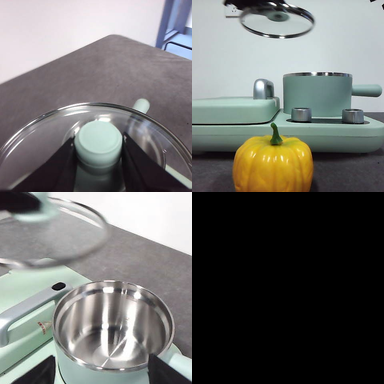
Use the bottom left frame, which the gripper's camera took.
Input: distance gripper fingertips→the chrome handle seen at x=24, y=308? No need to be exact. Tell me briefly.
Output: It measures 24 cm.
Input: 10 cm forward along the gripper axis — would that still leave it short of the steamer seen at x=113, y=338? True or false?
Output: True.
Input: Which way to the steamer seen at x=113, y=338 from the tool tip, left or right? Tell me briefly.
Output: Right, that's it.
